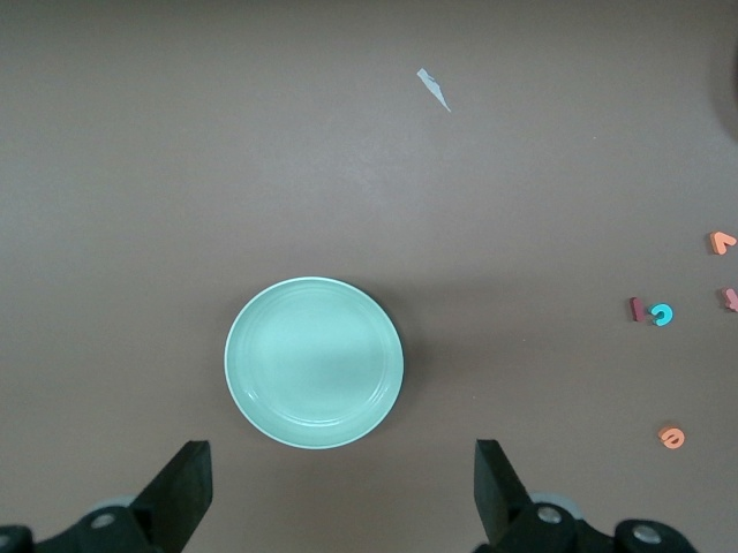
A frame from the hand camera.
Q1. What is the true 3D distance from the green plate near (315, 361) to the spot at (285, 363)?
A1. 1.4 inches.

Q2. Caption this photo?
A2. Turquoise plate and small colourful characters

Q3. Quick one: depth of the green plate near (315, 361)?
A3. 20.1 inches.

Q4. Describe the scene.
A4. A round, pale turquoise plate lies on a plain grey-brown surface, with two dark gripper fingers at the bottom of the view. Several small, colourful letter- or number-shaped pieces are scattered on the right. A thin, pale scrap lies near the top.

